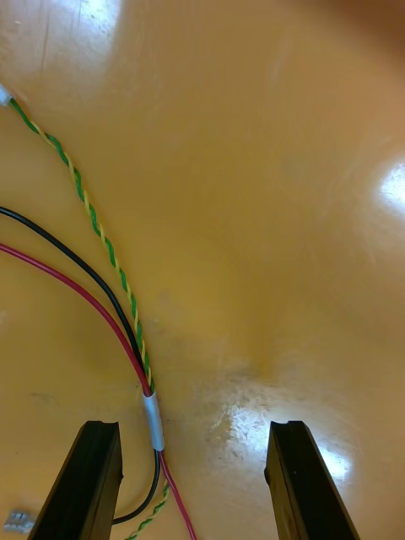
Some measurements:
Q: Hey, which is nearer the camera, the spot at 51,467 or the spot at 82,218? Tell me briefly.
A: The spot at 82,218, it seems.
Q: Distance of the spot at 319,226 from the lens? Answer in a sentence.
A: It's 3.9in away.
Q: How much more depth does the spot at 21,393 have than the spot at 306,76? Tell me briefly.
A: Roughly 1.4in.
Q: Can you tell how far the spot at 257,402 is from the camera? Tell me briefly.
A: Maybe 4.7in.
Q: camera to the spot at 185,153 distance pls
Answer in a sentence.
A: The camera is 3.7in from the spot at 185,153.
